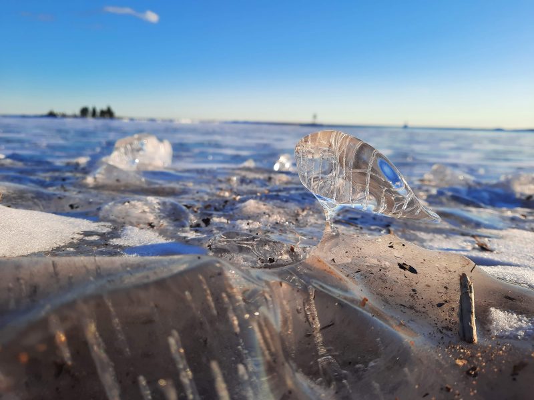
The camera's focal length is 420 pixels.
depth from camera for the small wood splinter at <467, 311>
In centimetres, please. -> 18.0 centimetres
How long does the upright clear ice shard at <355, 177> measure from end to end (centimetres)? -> 10.2 centimetres
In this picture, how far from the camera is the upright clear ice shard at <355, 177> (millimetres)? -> 261 millimetres
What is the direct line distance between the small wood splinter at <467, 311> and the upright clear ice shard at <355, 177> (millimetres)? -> 107 millimetres
